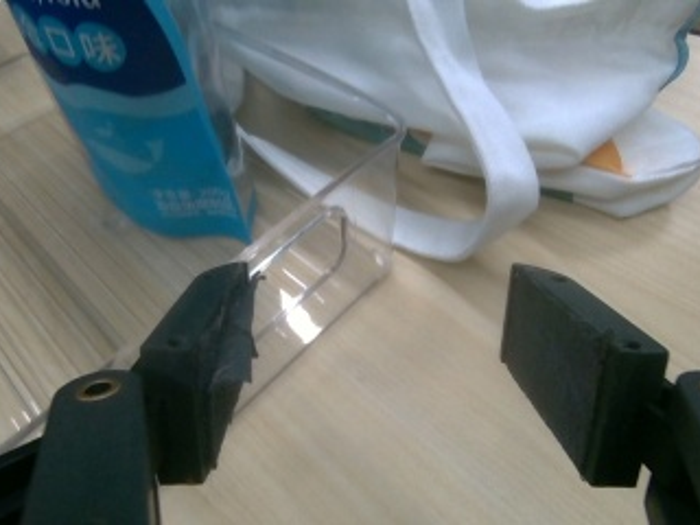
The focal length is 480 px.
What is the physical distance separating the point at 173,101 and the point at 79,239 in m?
0.108

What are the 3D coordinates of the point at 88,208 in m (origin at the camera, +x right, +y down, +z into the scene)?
(-0.141, -0.029, 0.250)

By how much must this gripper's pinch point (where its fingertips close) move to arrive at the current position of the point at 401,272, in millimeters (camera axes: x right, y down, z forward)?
(18, -2, 107)

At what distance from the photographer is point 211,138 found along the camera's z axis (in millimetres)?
186

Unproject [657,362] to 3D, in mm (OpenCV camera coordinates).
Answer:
(44, 14, 69)

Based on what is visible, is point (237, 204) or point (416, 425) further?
point (237, 204)

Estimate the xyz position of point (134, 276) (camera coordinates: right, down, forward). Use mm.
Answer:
(-103, 7, 222)

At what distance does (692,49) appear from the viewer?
1.054ft

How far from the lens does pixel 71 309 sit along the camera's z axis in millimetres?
212

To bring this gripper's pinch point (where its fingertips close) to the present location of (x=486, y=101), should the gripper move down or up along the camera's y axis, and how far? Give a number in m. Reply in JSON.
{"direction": "up", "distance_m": 0.071}

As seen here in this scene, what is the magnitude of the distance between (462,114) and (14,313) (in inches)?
8.48

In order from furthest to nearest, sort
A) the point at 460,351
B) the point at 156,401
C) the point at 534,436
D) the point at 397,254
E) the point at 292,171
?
1. the point at 292,171
2. the point at 397,254
3. the point at 460,351
4. the point at 534,436
5. the point at 156,401

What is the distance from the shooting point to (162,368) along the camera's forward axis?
0.220ft

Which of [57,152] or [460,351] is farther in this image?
[57,152]

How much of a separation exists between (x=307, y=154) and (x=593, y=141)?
14.4 centimetres

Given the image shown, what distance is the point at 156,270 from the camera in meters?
0.224

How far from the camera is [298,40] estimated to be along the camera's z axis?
0.779ft

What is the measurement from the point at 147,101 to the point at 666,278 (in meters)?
0.229

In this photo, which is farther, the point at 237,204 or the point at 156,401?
the point at 237,204

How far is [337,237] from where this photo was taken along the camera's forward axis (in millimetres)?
232

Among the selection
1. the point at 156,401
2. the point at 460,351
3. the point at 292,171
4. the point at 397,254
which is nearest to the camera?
the point at 156,401

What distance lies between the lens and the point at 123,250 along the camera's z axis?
23.2 cm

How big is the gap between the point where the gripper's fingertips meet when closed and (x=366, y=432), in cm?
8.6

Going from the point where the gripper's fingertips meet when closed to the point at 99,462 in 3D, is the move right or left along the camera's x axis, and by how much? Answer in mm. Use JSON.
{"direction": "left", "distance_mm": 33}

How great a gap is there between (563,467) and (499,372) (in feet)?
0.127

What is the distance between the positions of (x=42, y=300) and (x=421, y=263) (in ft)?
0.581

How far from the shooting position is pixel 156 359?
0.067 meters
